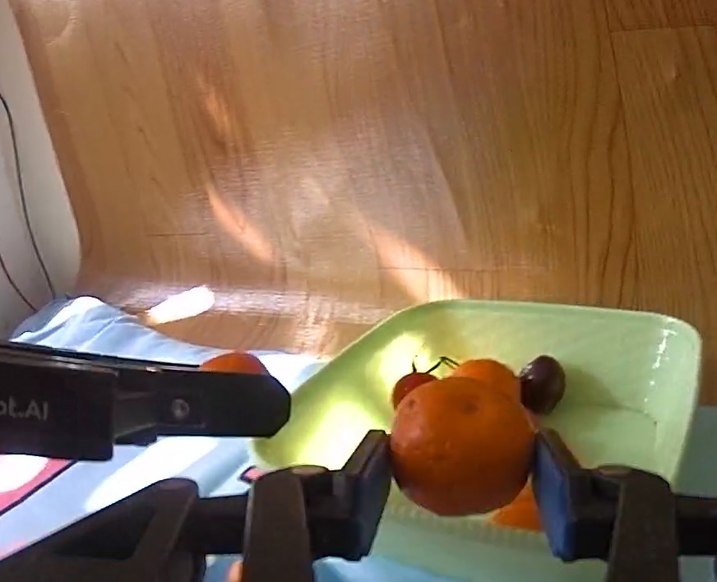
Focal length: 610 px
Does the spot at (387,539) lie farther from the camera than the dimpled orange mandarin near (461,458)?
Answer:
yes
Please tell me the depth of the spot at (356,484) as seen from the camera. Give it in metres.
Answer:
0.107 m or so.
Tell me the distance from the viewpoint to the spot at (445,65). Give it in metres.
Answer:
It's roughly 0.322 m from the lens.
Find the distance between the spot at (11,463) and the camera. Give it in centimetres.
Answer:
Roughly 36.7 cm from the viewpoint.
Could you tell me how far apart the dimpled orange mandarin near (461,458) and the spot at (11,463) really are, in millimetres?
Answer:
~368 mm
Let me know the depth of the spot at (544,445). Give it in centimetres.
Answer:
About 12.2 cm from the camera.
